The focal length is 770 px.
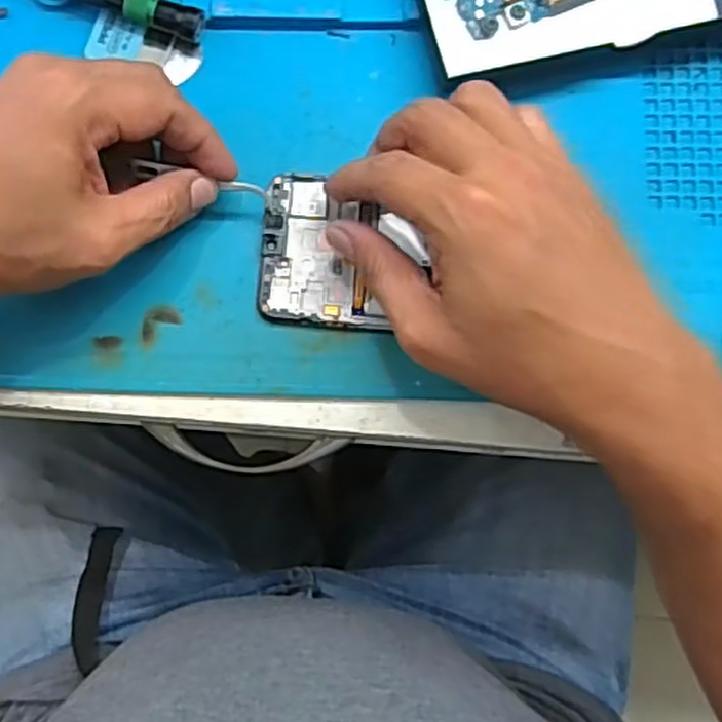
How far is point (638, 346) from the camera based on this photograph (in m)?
0.29

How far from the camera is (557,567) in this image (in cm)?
53.7

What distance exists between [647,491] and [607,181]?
158 mm

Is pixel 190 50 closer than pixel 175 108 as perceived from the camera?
No

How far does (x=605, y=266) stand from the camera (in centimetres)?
29.5

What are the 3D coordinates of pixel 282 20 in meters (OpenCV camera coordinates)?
(-0.041, -0.170, 0.377)

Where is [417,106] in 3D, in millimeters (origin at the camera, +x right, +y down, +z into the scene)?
(20, -103, 314)

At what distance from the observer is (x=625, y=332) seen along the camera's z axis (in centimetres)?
29.2

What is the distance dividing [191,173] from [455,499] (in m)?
0.33

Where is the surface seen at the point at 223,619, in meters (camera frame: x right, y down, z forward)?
(-0.077, 0.138, 0.406)

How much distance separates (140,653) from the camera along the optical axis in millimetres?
379

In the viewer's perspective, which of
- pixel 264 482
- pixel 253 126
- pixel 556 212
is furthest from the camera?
pixel 264 482

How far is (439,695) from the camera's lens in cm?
35.8

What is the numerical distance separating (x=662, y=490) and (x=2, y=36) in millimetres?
368

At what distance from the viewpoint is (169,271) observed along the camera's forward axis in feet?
1.20

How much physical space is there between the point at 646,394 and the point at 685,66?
0.663 ft

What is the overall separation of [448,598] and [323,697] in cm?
20.9

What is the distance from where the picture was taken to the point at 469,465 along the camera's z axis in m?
0.57

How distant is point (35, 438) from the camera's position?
22.09 inches

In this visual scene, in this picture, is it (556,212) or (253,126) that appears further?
(253,126)

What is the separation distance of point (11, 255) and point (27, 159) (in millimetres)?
37

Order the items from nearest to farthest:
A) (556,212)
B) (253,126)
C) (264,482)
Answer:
(556,212)
(253,126)
(264,482)
